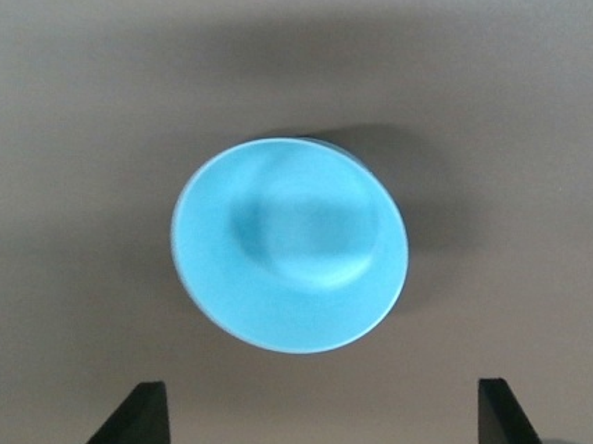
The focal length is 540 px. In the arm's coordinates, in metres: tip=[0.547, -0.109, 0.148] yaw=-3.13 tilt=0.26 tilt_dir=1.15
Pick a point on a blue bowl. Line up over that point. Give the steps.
Blue bowl: at (289, 265)
Going straight down, the gripper lands at: (365, 213)
Offset right in the picture ≈ -0.044 m
Offset up in the picture ≈ -0.033 m
Picture right, in the arm's axes = (cos(yaw), sin(yaw)) = (cos(-3.13), sin(-3.13)) = (-1.000, -0.012)
Picture up, in the arm's axes = (-sin(yaw), cos(yaw)) = (0.012, -1.000)
Move = offset right · picture right + offset up · picture up = -0.044 · (-1.000, -0.012) + (-0.033) · (0.012, -1.000) = (0.044, 0.034) m
New position = tip + move = (0.547, -0.109) + (0.044, 0.034) = (0.591, -0.075) m
Length of the move = √(0.044² + 0.034²) = 0.056 m
Lined up to begin with (within 0.02 m)? 0.056 ≥ 0.02, so no
